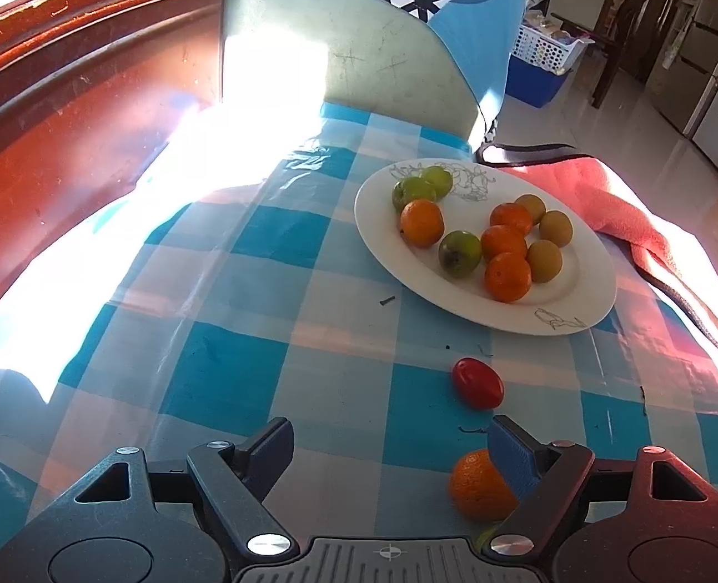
Query: How far from the camera would you say the spot at (533,524) is? Measure in meters. Roughly is fine.
Result: 0.06 metres
Query: Where along the depth axis is the spot at (124,31), counting from the camera? Measure in meters. Roughly is fine.
Result: 0.23 metres
Query: Could you check if the spot at (348,48) is closer to the camera than 0.2 metres? Write 1 for yes and 0 for no.
Result: 0
Query: Which is further off, the spot at (119,441) or the spot at (471,328)?
Result: the spot at (471,328)
Query: I'd like the distance from the camera to the spot at (415,292). Measure in meters. Roughly is fine.
Result: 0.23 metres
Query: depth from camera for the spot at (268,303)
Measure in meters. Roughly is fine.
Result: 0.24 metres
